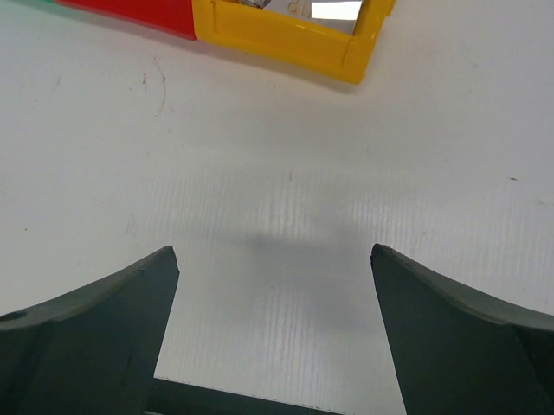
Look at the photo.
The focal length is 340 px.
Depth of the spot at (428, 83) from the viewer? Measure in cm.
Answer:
Looking through the camera, the spot at (428, 83) is about 24.2 centimetres away.
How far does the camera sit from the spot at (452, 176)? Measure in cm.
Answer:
The z-distance from the camera to the spot at (452, 176) is 23.8 centimetres.
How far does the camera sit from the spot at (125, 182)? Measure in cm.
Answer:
From the lens, the spot at (125, 182) is about 27.1 centimetres away.
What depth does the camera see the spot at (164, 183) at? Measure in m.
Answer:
The camera is separated from the spot at (164, 183) by 0.266 metres.
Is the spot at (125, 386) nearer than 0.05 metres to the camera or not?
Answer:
no
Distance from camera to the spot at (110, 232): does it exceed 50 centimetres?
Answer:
no
